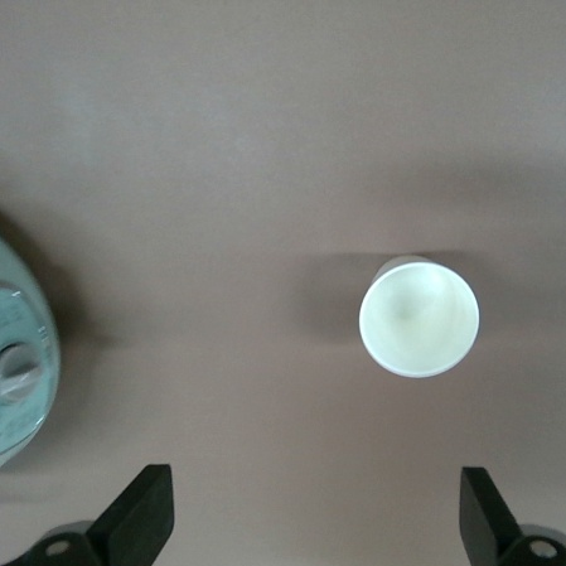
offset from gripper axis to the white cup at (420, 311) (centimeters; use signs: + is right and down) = [6.9, -3.9]
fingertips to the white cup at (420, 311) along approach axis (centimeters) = 23.4
